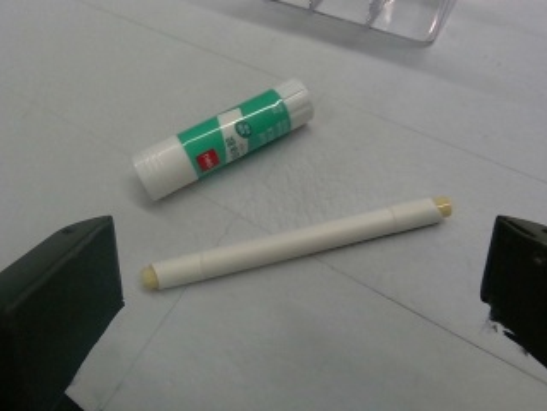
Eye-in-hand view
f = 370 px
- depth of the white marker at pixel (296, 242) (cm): 17
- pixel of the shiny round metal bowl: Not visible.
